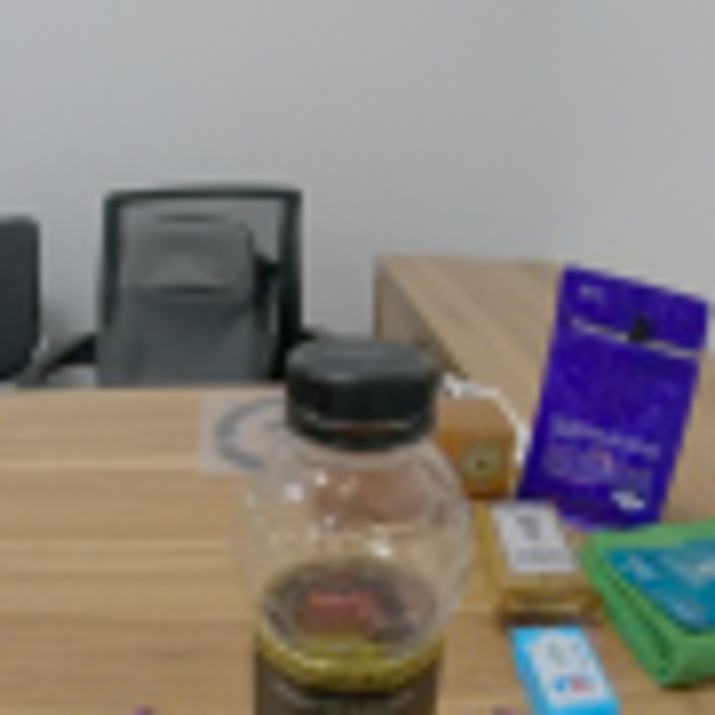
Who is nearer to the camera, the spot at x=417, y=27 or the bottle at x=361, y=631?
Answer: The bottle at x=361, y=631
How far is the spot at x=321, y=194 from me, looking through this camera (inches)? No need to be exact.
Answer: 71 inches
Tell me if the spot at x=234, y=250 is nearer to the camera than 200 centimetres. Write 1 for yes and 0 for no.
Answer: 1
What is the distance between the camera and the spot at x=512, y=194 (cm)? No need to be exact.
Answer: 187 centimetres
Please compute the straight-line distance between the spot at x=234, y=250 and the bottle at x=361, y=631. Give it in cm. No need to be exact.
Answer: 118 centimetres
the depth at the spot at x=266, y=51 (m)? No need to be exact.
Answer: 1.66 metres
